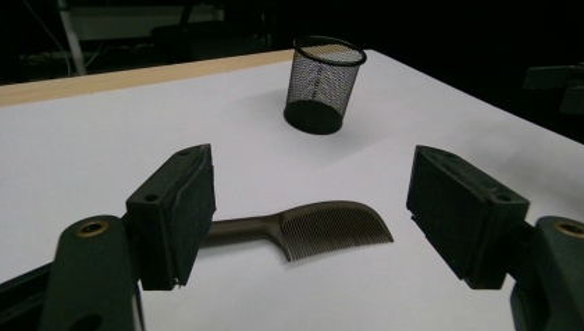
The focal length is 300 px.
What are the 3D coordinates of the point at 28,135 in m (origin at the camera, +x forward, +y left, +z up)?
(0.305, 0.267, 0.030)

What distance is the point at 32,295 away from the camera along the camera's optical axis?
60mm

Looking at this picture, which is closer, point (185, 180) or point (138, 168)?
point (185, 180)

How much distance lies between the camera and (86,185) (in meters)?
0.269

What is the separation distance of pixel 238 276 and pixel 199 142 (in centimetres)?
17.3

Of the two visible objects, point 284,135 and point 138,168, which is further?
point 284,135

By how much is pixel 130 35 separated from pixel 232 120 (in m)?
1.440

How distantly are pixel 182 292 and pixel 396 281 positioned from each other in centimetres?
16.7

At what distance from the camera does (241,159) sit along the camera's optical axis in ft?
1.093

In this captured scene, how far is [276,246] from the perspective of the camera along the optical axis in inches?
9.95

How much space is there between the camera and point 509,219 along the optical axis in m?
0.071

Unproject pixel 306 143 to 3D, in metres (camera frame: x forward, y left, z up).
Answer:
(0.375, -0.018, 0.027)

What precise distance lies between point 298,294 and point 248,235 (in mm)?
60

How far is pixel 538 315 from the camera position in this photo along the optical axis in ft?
0.203

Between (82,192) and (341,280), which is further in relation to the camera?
(82,192)

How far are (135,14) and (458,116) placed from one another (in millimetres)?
1524

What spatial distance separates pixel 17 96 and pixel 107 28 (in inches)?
50.42

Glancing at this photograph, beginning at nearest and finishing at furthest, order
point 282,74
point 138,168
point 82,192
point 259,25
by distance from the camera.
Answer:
1. point 82,192
2. point 138,168
3. point 282,74
4. point 259,25

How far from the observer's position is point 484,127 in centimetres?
49.5

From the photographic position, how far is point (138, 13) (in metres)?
1.440

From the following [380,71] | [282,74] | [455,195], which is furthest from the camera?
[380,71]

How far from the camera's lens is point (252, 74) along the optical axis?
1.656 feet

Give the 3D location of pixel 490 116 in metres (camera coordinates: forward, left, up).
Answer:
(0.536, -0.355, 0.089)
